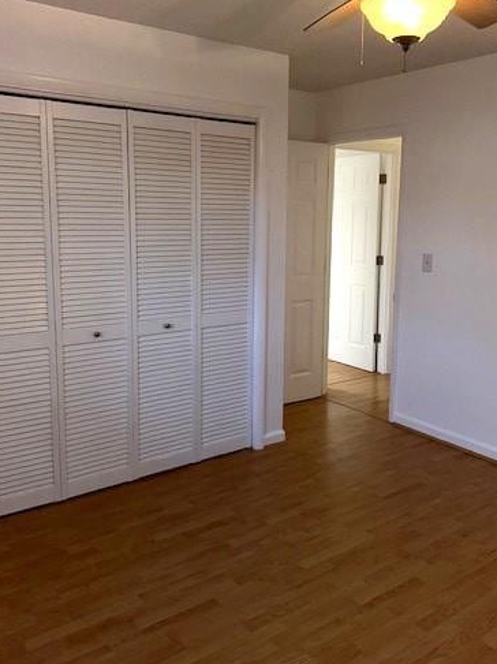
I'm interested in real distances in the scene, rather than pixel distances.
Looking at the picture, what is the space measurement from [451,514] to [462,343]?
1130mm

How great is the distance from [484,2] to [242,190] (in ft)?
6.10

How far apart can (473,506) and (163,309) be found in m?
1.93

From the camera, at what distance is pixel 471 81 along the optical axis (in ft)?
10.9

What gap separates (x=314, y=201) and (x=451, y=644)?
3176mm

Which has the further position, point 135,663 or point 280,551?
point 280,551

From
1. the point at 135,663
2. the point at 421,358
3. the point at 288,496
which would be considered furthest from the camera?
the point at 421,358

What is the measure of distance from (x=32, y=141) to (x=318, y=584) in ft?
7.58

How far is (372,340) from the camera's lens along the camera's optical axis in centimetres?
546

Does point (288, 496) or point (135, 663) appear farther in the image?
point (288, 496)

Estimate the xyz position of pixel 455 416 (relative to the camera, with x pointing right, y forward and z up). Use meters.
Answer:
(1.33, 3.72, -0.54)

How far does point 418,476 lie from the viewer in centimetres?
333

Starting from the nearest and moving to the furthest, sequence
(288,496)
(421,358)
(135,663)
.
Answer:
1. (135,663)
2. (288,496)
3. (421,358)

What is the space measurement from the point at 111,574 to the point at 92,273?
55.1 inches

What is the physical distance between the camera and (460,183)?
11.4ft

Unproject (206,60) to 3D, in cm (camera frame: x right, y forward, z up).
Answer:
(-23, 309, 147)

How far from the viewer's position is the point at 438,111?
354 cm

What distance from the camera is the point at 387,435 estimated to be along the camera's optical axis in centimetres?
396

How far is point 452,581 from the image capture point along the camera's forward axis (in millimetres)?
2379

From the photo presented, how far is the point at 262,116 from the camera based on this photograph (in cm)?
335

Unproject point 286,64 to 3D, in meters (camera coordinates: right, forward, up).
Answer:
(0.22, 3.37, 1.58)

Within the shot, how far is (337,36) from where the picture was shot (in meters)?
2.90
